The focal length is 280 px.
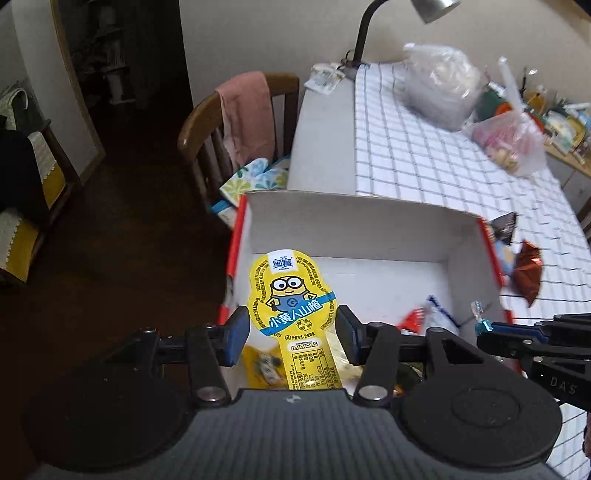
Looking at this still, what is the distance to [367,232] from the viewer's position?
315 millimetres

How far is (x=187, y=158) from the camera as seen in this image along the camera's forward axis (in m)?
0.51

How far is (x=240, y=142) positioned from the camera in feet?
2.28

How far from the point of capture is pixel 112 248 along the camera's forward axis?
3.932 ft

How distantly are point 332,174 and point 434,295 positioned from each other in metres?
0.26

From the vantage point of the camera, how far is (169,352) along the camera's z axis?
0.08 metres

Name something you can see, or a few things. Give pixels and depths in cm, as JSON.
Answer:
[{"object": "pink cloth", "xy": [243, 118], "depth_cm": 64.7}, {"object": "desk lamp", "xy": [360, 41], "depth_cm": 64.1}]

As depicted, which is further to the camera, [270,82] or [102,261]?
[102,261]

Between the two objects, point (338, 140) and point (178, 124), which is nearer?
point (338, 140)

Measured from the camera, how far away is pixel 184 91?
2170mm

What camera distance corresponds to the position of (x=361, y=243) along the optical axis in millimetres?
333

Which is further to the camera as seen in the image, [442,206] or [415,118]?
[415,118]

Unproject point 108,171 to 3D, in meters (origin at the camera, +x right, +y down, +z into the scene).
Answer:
(-1.255, -0.513, 1.537)

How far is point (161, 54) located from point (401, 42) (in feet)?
7.84

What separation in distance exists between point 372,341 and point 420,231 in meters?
0.24

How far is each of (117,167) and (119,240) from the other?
0.67 metres

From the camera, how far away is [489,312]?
242 mm

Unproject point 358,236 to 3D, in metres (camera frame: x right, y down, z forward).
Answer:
(0.079, -0.011, 0.322)
